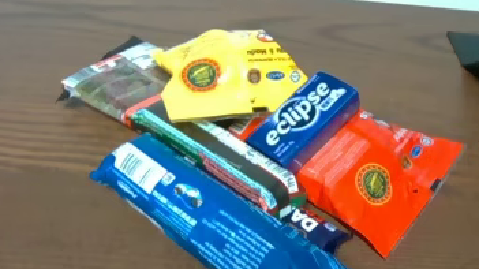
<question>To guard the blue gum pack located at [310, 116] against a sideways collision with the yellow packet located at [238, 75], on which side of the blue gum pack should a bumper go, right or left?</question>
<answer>left</answer>
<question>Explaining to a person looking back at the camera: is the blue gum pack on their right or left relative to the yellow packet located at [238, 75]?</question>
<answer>left</answer>
